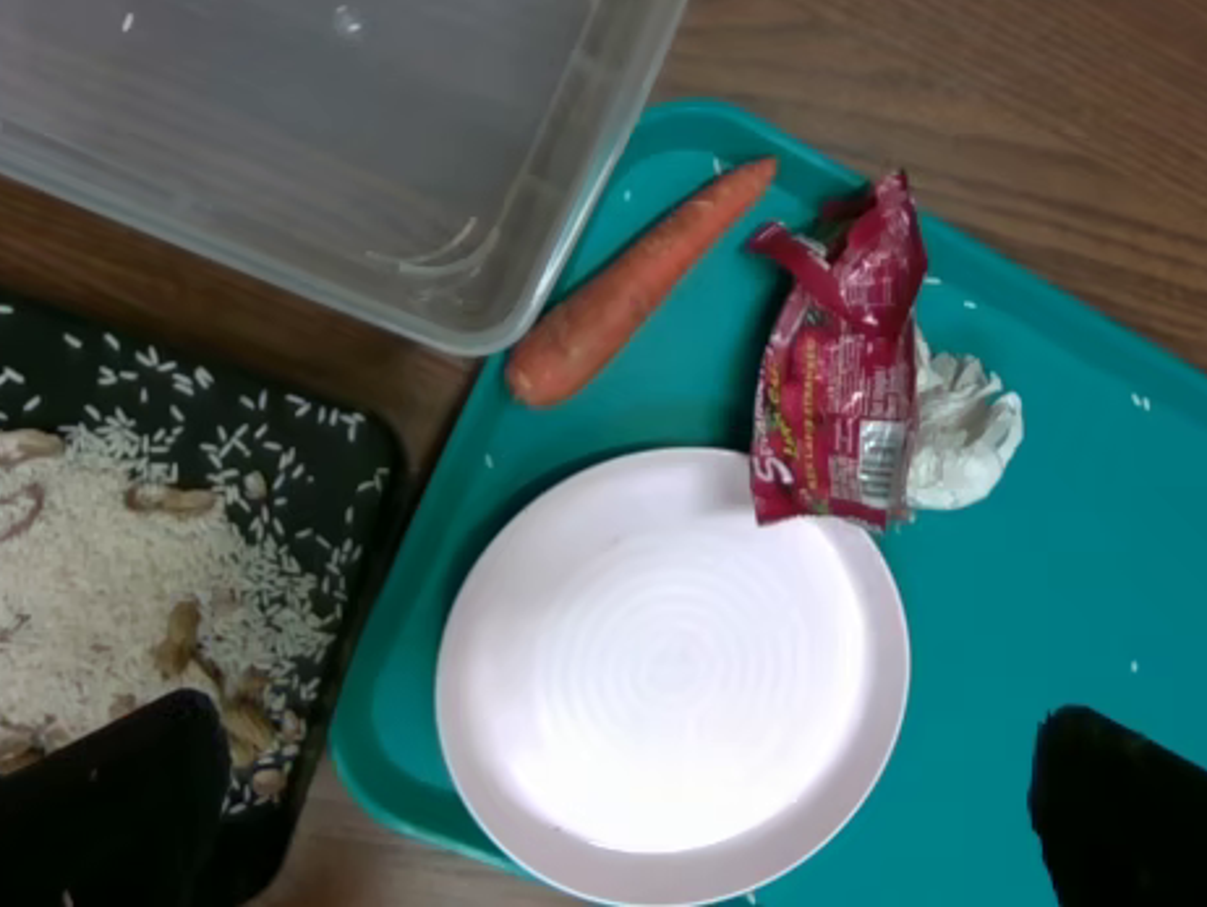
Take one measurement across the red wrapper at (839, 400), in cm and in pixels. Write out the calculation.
Actual size: about 11.8 cm
Opposite edges: (838, 205), (841, 516)
Size in pixels = sqrt((841 - 838)^2 + (516 - 205)^2) = 311 px
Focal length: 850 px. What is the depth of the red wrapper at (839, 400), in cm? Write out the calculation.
Distance = focal length * actual size / size in pixels = 850 * 11.8 / 311 = 32.3 cm
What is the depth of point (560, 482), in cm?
31.4
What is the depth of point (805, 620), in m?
0.34
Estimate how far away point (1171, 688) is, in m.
0.39
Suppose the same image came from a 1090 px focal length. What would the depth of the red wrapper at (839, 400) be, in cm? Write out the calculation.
Distance = focal length * actual size / size in pixels = 1090 * 11.8 / 311 = 41.4 cm
